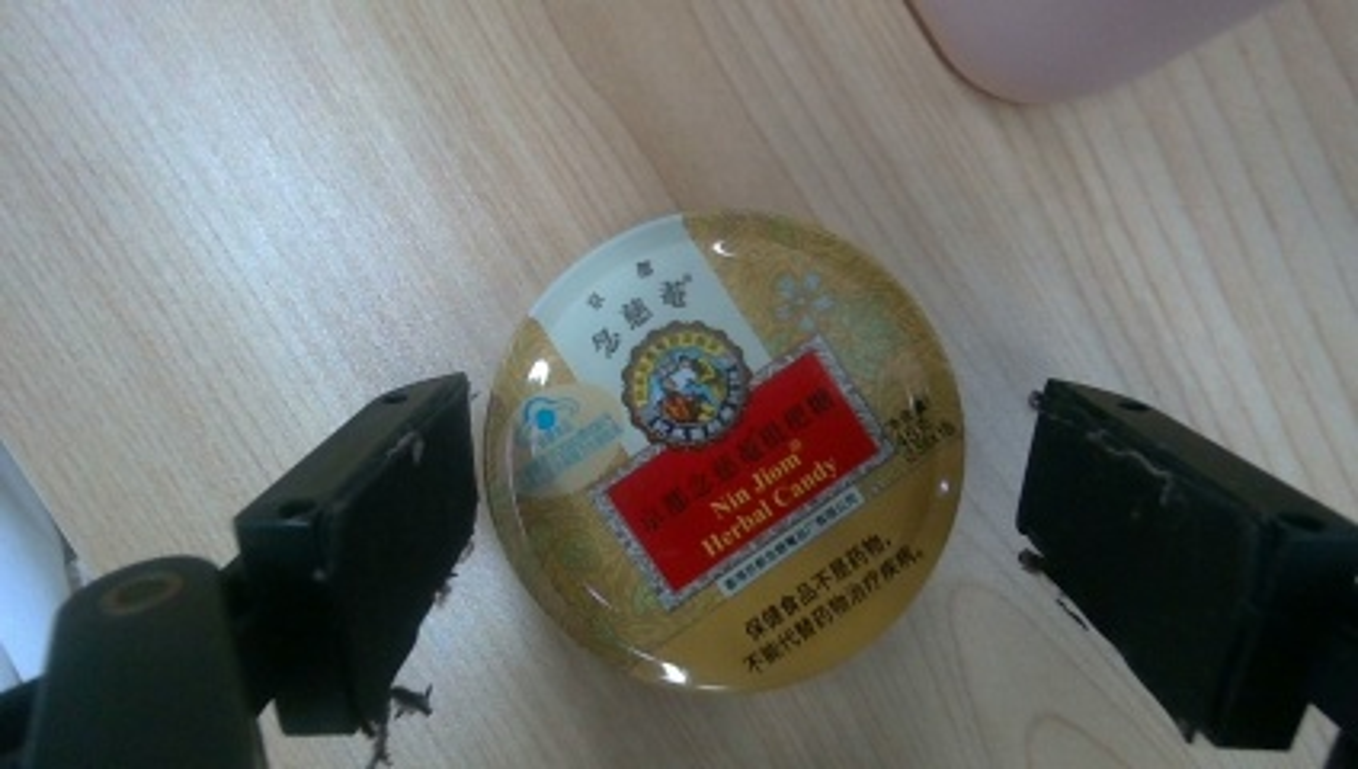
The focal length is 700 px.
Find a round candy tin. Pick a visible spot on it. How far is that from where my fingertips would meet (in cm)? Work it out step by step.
Where the fingertips would meet: at (733, 424), depth ≈ 11.2 cm
Round candy tin: at (722, 421), depth ≈ 10.0 cm
Ahead = object depth - fingertip depth = 10.0 - 11.2 = -1.2 cm
Right of the fingertips ≈ -0.2 cm
Down from the fingertips ≈ -0.1 cm
Straight-line distance = √(ahead² + right² + down²) = √((-1.2)² + (-0.2)² + (-0.1)²) = 1.2 cm
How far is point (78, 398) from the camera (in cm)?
11.5
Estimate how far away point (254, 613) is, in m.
0.06
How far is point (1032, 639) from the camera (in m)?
0.13
